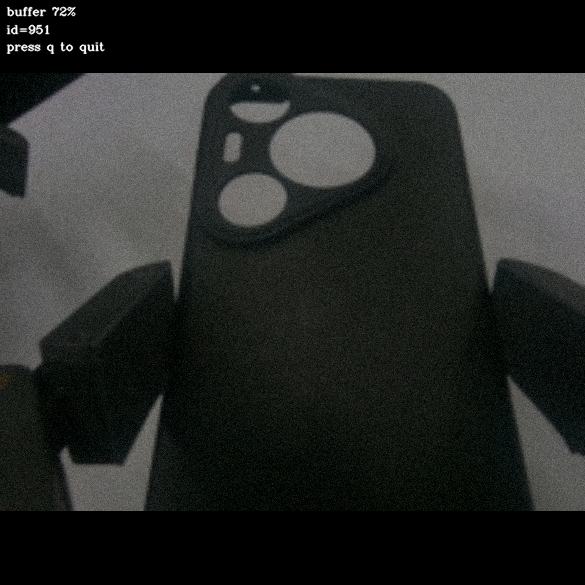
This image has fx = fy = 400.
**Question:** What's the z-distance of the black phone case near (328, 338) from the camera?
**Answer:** 8 cm

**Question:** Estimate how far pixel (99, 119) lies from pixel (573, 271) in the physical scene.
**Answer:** 35 cm

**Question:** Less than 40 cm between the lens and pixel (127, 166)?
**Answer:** Yes

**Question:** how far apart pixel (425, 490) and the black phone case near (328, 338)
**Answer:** 3 cm

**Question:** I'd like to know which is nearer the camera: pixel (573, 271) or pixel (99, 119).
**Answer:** Pixel (573, 271)

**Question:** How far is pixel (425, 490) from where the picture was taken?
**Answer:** 7 cm

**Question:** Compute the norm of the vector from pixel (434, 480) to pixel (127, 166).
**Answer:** 28 cm

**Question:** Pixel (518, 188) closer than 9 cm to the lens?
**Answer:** No

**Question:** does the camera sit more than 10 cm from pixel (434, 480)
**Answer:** No

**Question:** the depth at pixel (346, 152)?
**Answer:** 22 cm

